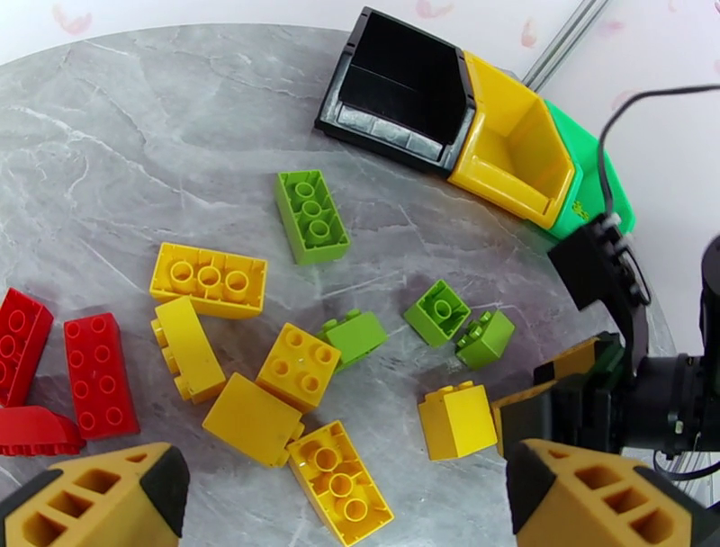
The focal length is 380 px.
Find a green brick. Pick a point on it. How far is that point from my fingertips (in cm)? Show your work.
Where the fingertips would meet: at (359, 467), depth ≈ 9.0 cm
Green brick: at (316, 232), depth ≈ 24.5 cm
Ahead = object depth - fingertip depth = 24.5 - 9.0 = 15.5 cm
Right of the fingertips ≈ -2.4 cm
Down from the fingertips ≈ -8.1 cm
Distance = √(ahead² + right² + down²) = √(15.5² + (-2.4)² + (-8.1)²) = 17.7 cm
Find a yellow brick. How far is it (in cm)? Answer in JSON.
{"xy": [181, 336], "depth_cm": 16.9}
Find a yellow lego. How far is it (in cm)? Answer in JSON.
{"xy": [343, 494], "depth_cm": 17.1}
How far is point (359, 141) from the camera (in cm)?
29.1
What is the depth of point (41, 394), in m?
0.15
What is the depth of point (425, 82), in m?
0.39
